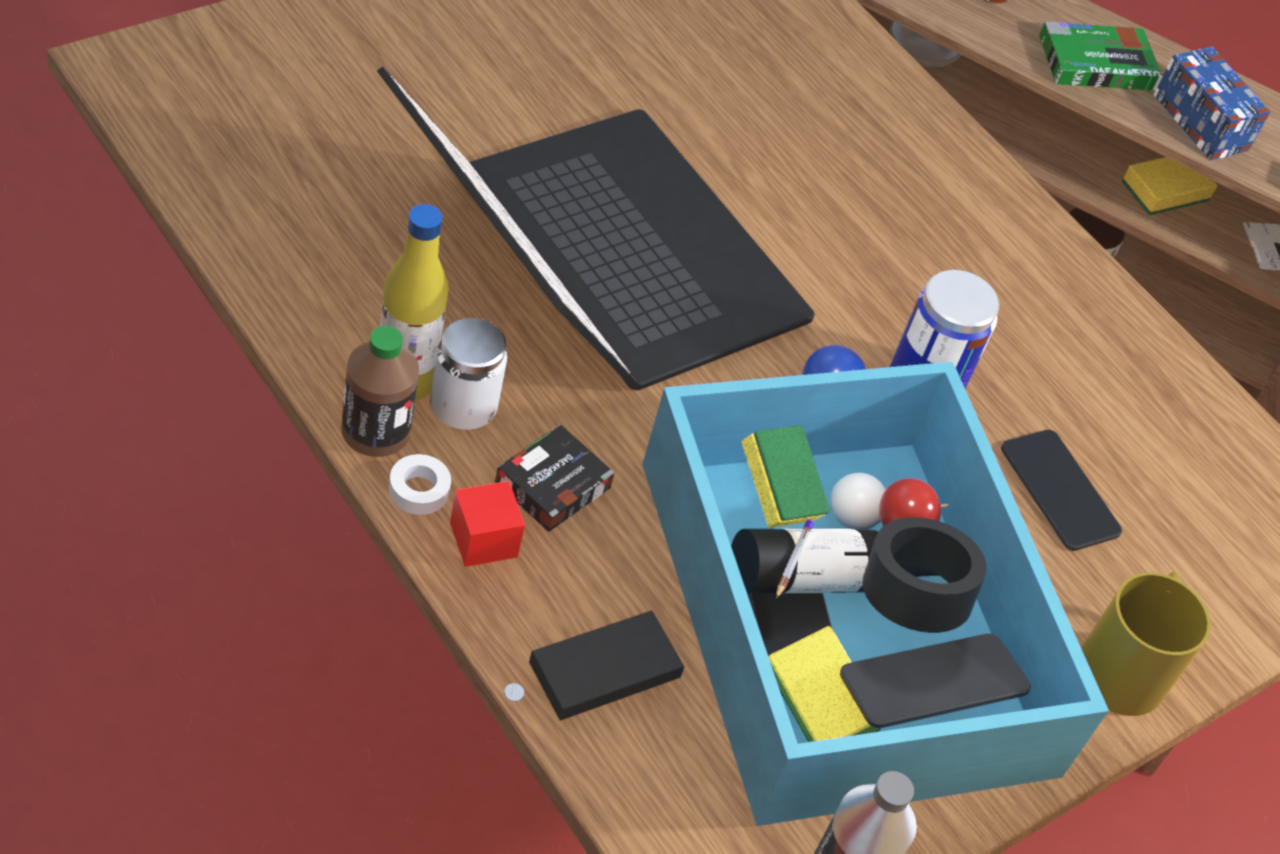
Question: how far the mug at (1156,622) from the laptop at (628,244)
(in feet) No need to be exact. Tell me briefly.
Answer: Taking depth into account, the mug at (1156,622) and the laptop at (628,244) are 2 feet apart.

